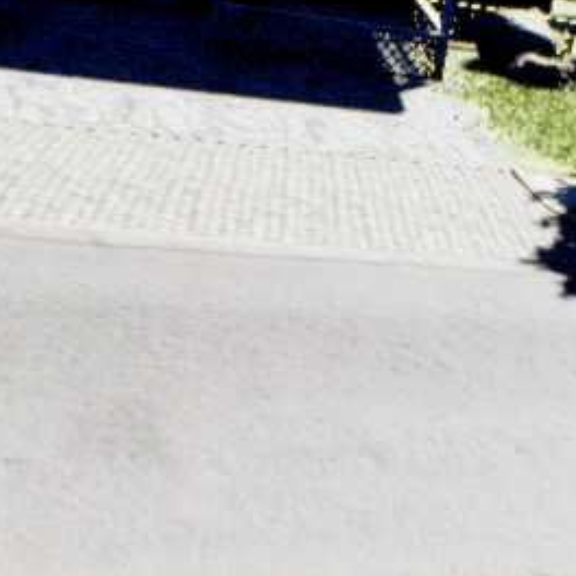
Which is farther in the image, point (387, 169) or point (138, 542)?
point (387, 169)

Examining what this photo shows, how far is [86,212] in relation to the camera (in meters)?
8.91

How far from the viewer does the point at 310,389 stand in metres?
6.29

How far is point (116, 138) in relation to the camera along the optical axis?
11.1m

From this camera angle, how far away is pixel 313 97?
14.0m

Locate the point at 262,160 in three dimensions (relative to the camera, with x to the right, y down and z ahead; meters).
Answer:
(-0.28, -1.93, 10.84)

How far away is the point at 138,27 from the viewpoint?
17.5 meters

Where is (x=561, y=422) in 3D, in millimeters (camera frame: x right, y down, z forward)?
(2484, 1223, 5967)

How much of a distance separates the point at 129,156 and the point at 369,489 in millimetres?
6810

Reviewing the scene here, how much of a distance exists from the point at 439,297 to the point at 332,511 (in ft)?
10.8

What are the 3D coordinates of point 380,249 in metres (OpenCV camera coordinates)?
(1.19, -0.48, 8.59)

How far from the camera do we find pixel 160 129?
38.3ft

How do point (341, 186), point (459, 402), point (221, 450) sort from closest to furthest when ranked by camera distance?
point (221, 450) → point (459, 402) → point (341, 186)

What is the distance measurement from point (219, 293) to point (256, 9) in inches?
388

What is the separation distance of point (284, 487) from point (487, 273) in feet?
13.5

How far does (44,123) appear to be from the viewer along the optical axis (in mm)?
11439

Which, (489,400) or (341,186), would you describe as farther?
(341,186)

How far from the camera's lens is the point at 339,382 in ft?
20.9

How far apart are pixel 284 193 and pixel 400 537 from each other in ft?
18.9

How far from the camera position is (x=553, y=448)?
5678mm

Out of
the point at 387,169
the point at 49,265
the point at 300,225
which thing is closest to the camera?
the point at 49,265

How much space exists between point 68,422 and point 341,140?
751cm

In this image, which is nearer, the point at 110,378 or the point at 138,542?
the point at 138,542
